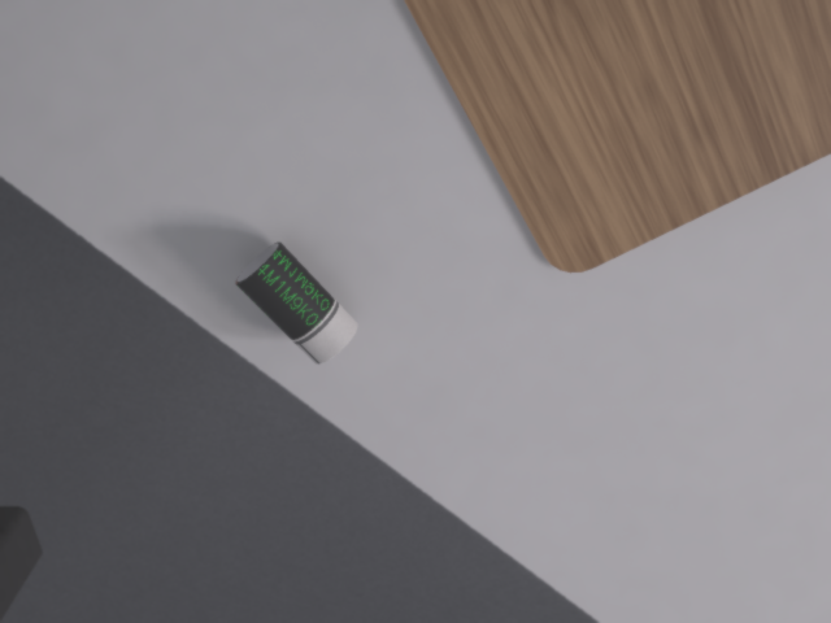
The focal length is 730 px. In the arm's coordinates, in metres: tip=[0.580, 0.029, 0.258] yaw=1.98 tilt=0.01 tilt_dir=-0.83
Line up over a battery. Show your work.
Battery: at (297, 303)
Spot straight below the gripper: (446, 106)
Offset right in the picture ≈ -0.062 m
Offset up in the picture ≈ -0.073 m
Picture right, in the arm's axes = (cos(yaw), sin(yaw)) = (cos(1.98), sin(1.98)) = (-0.398, 0.917)
Picture up, in the arm's axes = (-sin(yaw), cos(yaw)) = (-0.917, -0.398)
Move = offset right * picture right + offset up * picture up = -0.062 * (-0.398, 0.917) + (-0.073) * (-0.917, -0.398) = (0.092, -0.028) m
Target = tip + move = (0.580, 0.029) + (0.092, -0.028) = (0.672, 0.001) m
Distance to move = sqrt(0.092^2 + (-0.028)^2) = 0.096 m
Lined up before moving (within 0.02 m)? 0.096 >= 0.02, so no
